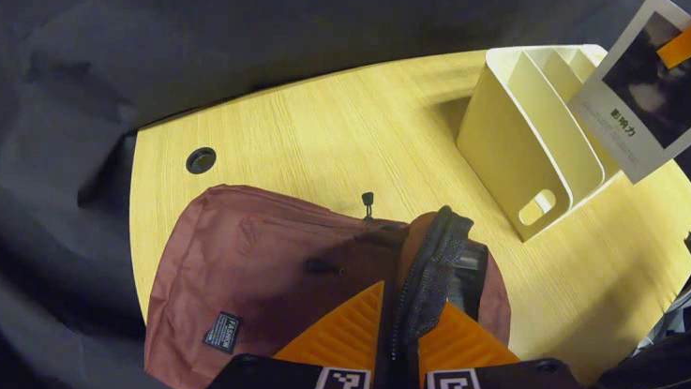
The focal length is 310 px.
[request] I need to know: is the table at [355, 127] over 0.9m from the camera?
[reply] No
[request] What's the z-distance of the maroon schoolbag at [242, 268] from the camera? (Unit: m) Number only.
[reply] 0.295
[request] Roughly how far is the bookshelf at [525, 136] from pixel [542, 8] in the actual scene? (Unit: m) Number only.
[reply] 0.471
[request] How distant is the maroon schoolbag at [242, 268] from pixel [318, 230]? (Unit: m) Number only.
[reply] 0.096
